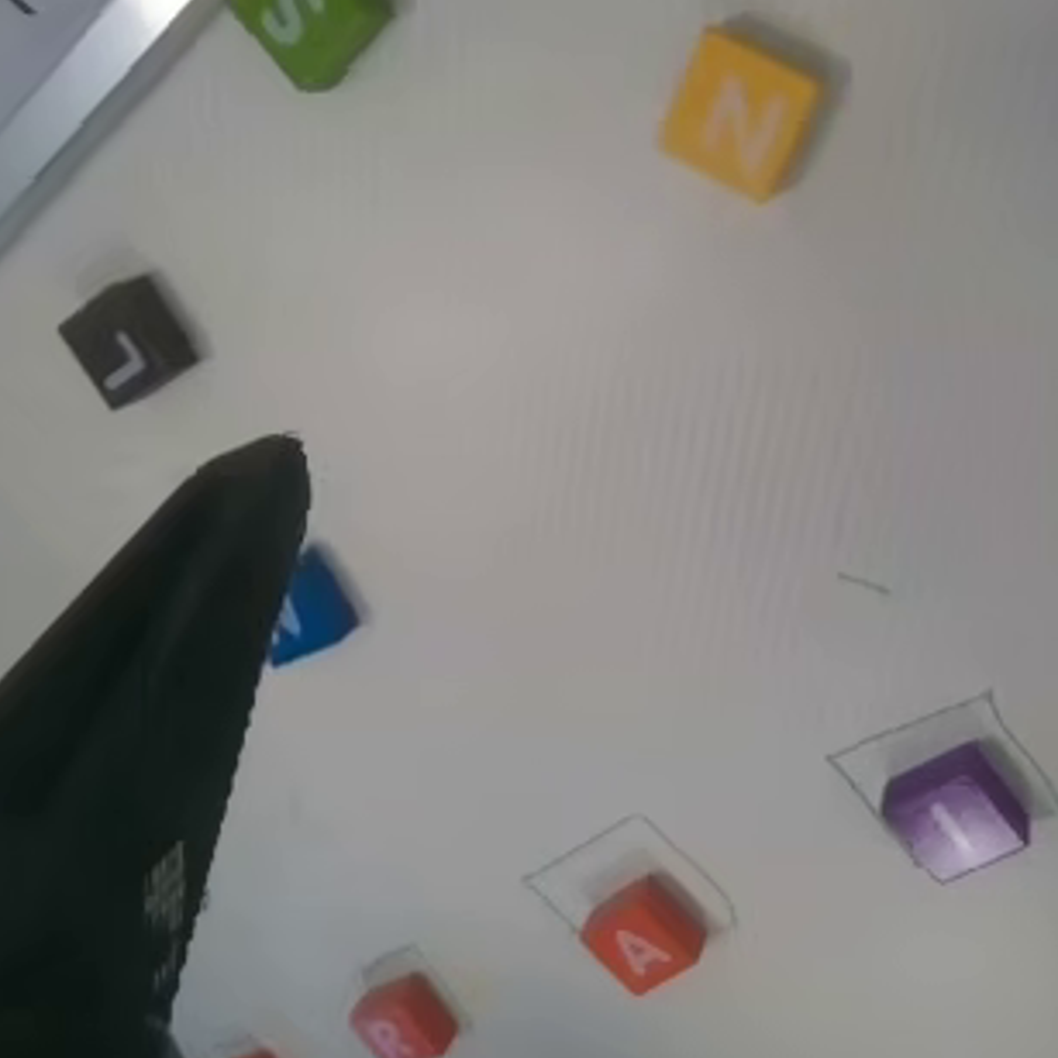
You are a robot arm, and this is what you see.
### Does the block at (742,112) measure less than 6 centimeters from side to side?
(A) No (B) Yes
B

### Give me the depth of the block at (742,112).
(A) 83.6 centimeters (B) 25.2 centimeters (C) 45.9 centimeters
B

